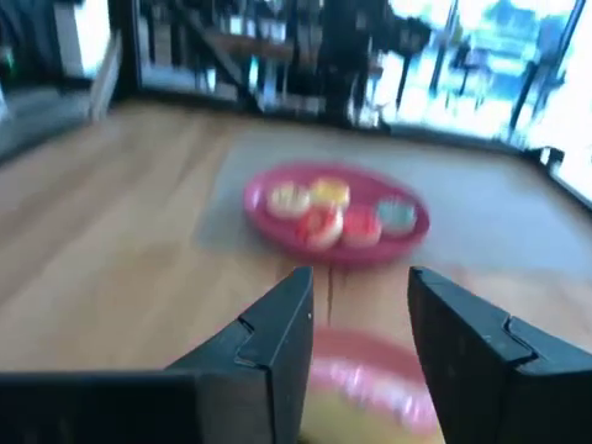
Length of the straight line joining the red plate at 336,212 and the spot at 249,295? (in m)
0.118 m
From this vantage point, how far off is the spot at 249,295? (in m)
0.324 m
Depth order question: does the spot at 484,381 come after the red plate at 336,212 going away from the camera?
no
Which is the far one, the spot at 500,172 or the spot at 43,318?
the spot at 500,172
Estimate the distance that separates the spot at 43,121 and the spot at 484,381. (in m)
0.687 m
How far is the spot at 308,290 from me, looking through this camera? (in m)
0.089 m
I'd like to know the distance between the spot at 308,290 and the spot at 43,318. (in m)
0.263 m
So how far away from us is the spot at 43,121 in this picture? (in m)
0.604 m
